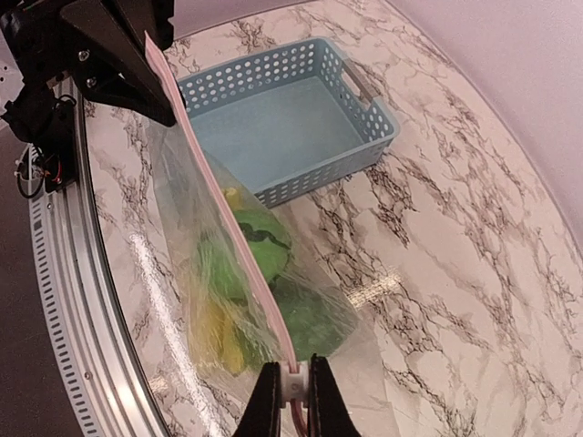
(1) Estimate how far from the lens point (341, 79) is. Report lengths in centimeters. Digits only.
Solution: 43.5
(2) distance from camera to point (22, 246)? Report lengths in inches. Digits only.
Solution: 15.6
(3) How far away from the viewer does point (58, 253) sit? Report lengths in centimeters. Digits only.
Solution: 39.3
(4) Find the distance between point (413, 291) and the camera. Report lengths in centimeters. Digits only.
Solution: 37.7
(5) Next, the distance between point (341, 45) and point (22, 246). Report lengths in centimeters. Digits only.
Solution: 67.7
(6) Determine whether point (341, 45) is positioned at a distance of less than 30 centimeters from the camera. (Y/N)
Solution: N.
